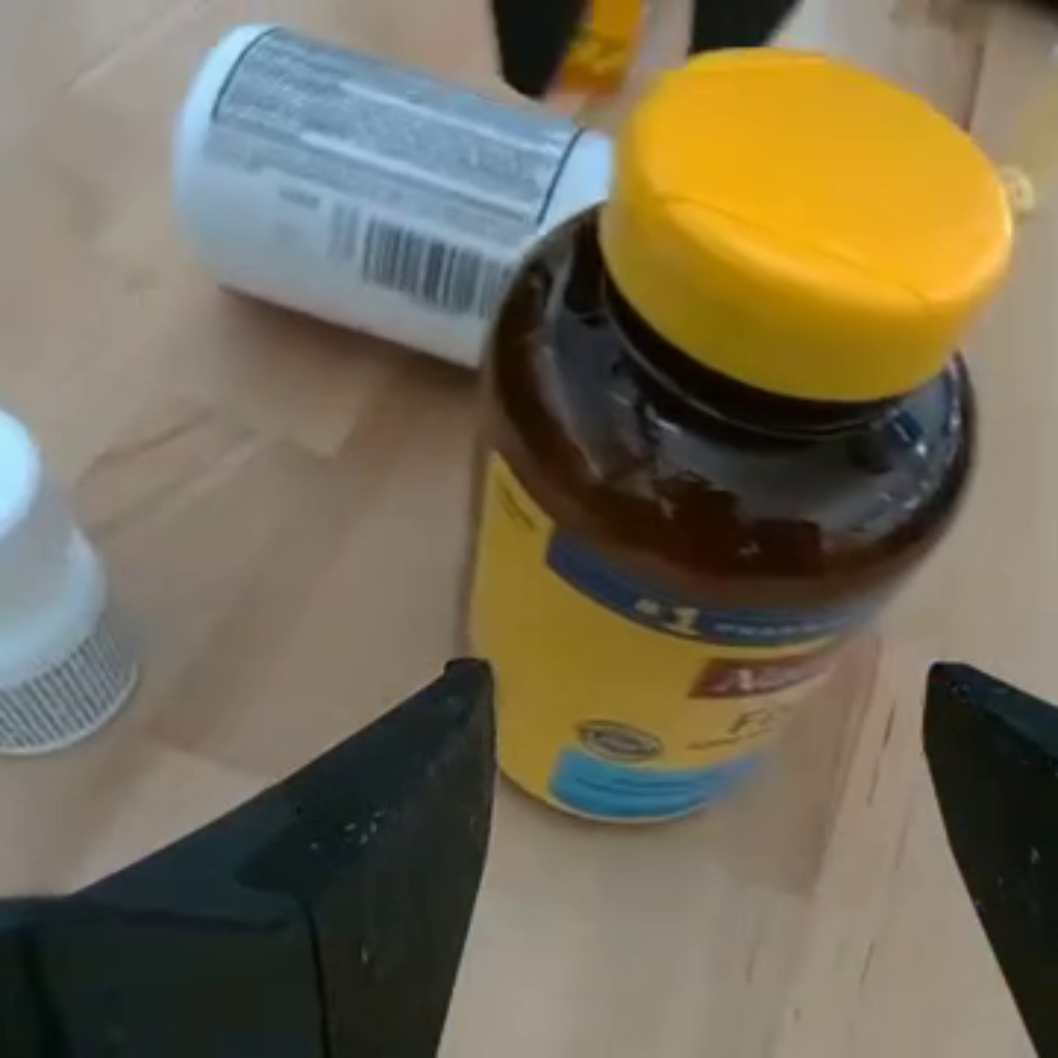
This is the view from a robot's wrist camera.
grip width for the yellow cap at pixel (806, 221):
1.7 inches
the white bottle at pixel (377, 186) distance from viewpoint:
8.2 inches
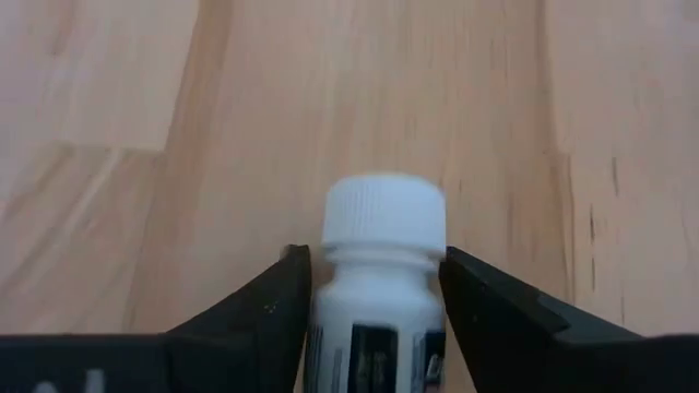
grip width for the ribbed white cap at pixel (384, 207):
0.7 inches
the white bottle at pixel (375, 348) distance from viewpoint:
2.9 inches
